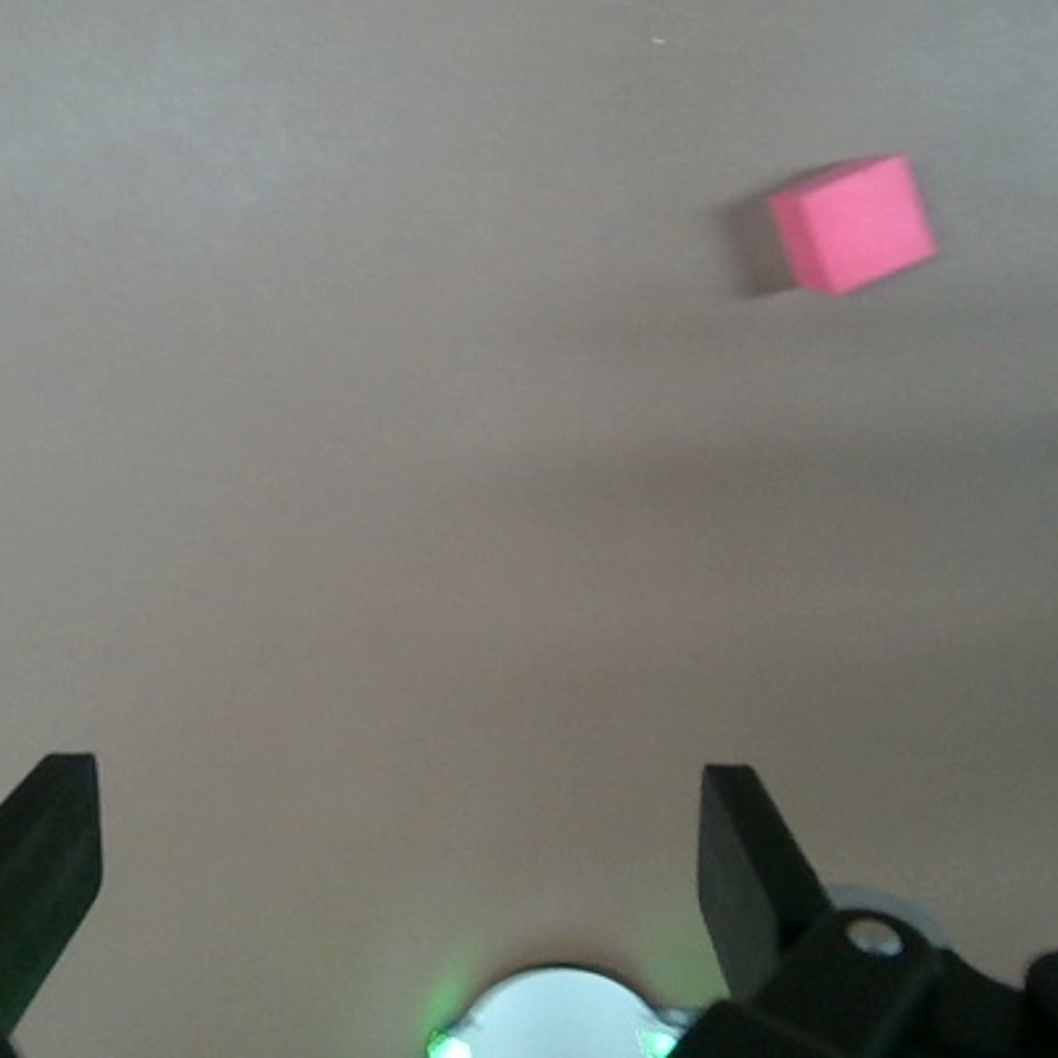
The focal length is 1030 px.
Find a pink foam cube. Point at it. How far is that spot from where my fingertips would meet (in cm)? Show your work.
Where the fingertips would meet: pixel (400, 822), depth ≈ 16.4 cm
Pink foam cube: pixel (853, 225), depth ≈ 56.4 cm
Ahead = object depth - fingertip depth = 56.4 - 16.4 = 40.0 cm
Right of the fingertips ≈ 22.5 cm
Down from the fingertips ≈ -17.9 cm
Straight-line distance = sqrt(ahead^2 + right^2 + down^2) = sqrt(40.0^2 + 22.5^2 + (-17.9)^2) = 49.3 cm
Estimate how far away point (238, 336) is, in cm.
63.6
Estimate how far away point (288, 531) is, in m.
0.664
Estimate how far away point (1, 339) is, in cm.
63.6
